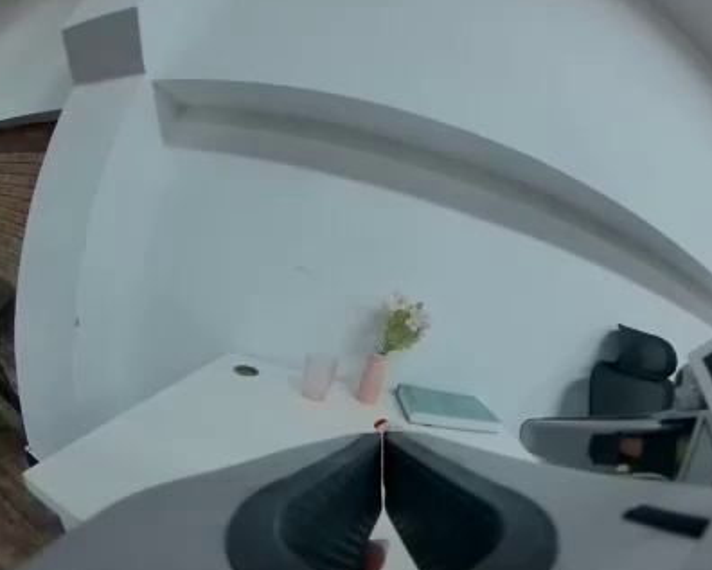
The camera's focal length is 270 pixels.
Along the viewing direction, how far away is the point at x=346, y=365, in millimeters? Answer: The point at x=346, y=365 sits about 760 mm away.
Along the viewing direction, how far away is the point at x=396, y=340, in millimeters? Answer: The point at x=396, y=340 sits about 647 mm away.
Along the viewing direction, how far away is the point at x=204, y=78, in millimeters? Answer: The point at x=204, y=78 sits about 602 mm away.
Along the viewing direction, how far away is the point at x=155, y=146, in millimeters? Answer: The point at x=155, y=146 sits about 735 mm away.
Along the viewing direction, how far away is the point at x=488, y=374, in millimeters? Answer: The point at x=488, y=374 sits about 751 mm away.
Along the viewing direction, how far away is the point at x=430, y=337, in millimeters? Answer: The point at x=430, y=337 sits about 753 mm away.
